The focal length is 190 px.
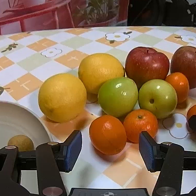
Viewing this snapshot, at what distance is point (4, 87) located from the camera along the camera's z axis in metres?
0.299

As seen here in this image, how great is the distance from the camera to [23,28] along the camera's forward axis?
835 mm

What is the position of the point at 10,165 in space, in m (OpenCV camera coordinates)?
(-0.040, 0.031, 0.078)

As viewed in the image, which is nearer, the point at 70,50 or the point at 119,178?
the point at 119,178

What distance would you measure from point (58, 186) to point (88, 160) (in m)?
0.132

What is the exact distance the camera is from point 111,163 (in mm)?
191

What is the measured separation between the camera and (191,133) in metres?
0.212

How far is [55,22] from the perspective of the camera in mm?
945

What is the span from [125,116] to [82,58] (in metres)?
0.172

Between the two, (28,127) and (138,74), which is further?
(138,74)

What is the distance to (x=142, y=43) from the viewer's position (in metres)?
0.401

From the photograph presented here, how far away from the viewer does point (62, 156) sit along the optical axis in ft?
0.333

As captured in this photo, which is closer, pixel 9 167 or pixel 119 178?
pixel 9 167

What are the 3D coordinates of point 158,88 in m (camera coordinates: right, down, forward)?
(0.068, -0.011, 0.212)

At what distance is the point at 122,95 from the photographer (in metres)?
0.217

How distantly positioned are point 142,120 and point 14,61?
28.6 centimetres

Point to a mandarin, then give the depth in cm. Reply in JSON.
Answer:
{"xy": [107, 134], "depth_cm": 18.7}

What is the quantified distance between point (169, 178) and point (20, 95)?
0.850 feet
